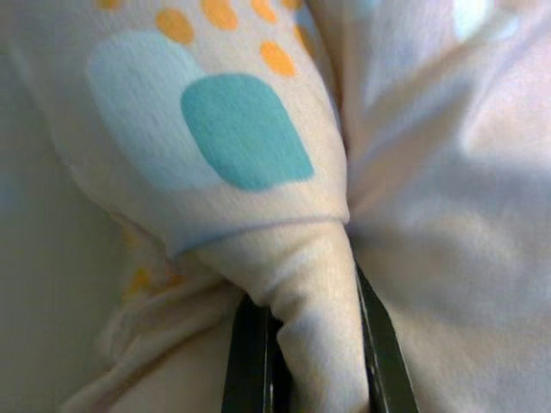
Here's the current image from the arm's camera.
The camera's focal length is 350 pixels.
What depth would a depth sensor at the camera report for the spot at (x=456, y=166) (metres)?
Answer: Around 0.077 m.
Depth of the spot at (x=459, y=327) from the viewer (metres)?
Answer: Around 0.075 m.
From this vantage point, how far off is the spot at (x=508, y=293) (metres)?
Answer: Around 0.074 m.
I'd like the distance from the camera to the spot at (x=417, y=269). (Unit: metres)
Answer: Around 0.081 m.
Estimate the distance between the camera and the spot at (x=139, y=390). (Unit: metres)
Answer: Around 0.083 m.
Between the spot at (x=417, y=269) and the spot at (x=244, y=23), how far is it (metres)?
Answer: Around 0.064 m.
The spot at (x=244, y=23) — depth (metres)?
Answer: Around 0.067 m.
